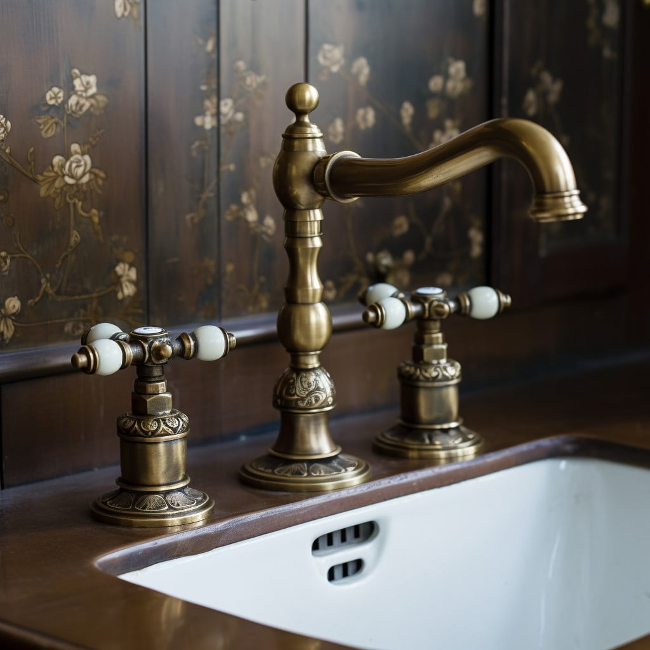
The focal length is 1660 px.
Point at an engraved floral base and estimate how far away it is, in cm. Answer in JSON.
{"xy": [306, 473], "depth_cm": 82.9}
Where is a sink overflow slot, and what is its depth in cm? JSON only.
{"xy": [344, 539], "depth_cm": 84.2}
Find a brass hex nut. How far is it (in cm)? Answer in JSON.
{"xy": [151, 404], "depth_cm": 77.2}
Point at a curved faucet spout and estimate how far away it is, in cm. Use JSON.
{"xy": [457, 164], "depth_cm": 77.8}
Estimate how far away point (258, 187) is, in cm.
91.5
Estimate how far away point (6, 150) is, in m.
0.806
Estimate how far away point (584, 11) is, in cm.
109.8
